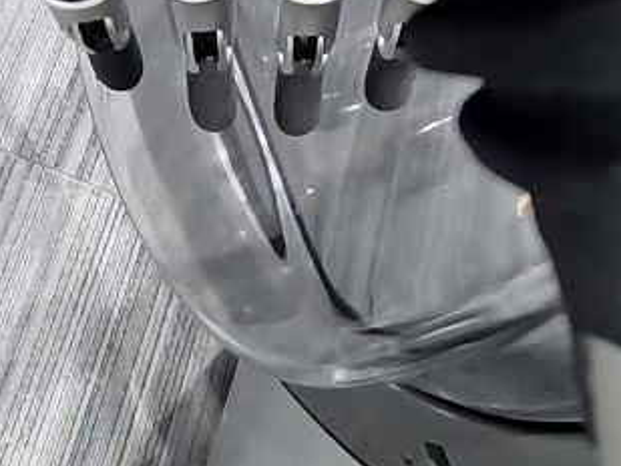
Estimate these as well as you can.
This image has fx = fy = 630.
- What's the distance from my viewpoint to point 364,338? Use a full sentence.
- Point 364,338 has a depth from the camera of 235 mm.
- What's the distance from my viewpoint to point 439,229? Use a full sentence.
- Point 439,229 has a depth from the camera of 253 mm.
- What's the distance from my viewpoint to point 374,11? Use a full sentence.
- Point 374,11 has a depth from the camera of 249 mm.
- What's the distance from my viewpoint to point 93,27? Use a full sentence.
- Point 93,27 has a depth from the camera of 131 mm.
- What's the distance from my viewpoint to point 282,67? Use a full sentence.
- Point 282,67 has a depth from the camera of 165 mm.
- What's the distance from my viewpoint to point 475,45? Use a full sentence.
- Point 475,45 has a depth from the camera of 63 mm.
